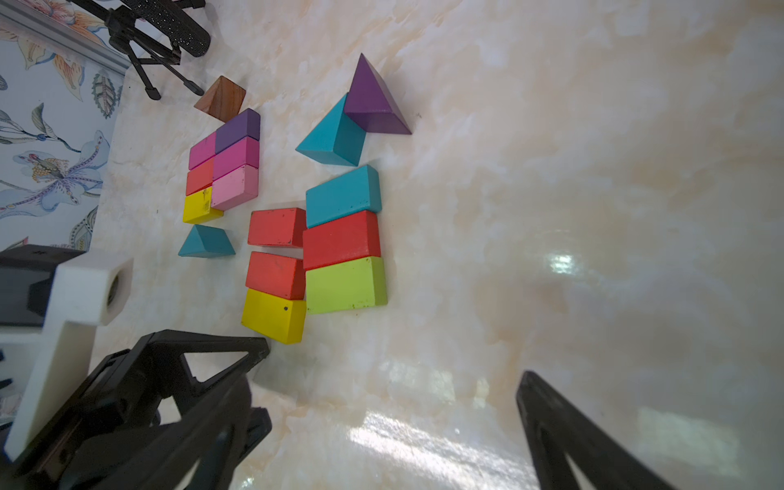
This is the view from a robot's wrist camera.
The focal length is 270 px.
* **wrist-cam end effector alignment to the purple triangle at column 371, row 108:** 0.9 centimetres left, 7.7 centimetres up
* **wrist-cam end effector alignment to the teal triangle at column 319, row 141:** 4.7 centimetres left, 5.6 centimetres up
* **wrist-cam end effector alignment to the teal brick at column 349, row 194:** 2.5 centimetres left, 2.4 centimetres up
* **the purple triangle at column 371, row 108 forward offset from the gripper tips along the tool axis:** 13.2 centimetres
